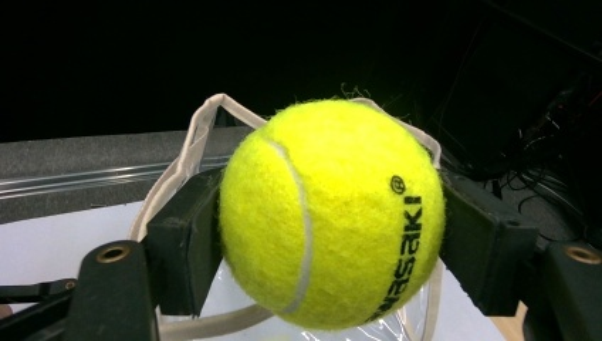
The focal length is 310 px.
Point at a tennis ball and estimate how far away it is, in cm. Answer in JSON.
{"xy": [332, 216], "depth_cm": 6.6}
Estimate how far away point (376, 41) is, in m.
1.27
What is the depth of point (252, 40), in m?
1.11
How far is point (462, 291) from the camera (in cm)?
37.6
